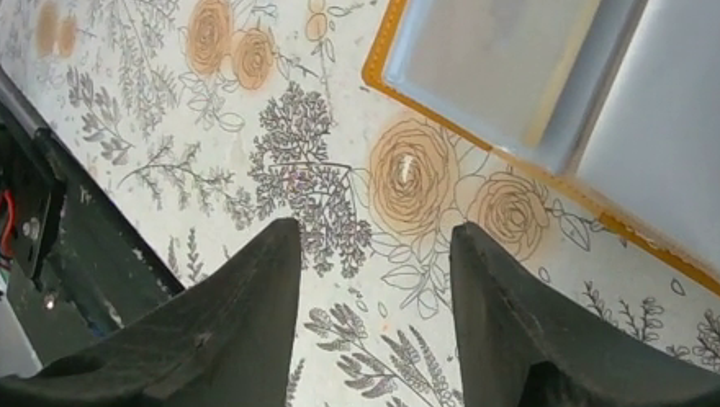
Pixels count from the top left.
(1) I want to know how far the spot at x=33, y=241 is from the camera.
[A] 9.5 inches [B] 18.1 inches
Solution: [B]
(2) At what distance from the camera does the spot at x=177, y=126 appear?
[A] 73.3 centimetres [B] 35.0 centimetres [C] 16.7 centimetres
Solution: [B]
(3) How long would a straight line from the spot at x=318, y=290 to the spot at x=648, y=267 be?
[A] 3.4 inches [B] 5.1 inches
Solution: [B]
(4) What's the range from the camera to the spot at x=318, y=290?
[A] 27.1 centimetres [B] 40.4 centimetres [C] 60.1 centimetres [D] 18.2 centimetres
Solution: [A]
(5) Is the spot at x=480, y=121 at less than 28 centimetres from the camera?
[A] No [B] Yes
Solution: [B]
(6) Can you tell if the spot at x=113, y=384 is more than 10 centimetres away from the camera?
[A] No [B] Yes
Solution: [A]
